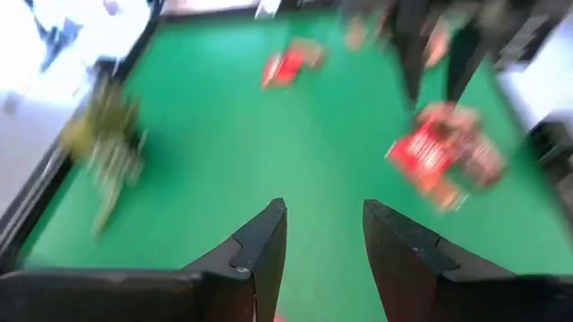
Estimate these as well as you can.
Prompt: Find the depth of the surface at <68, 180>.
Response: About 47.9 cm from the camera.

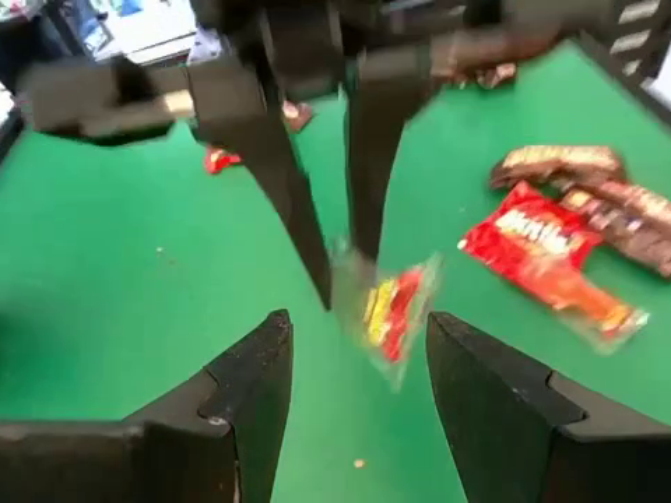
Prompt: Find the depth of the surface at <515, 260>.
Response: About 30.8 cm from the camera.

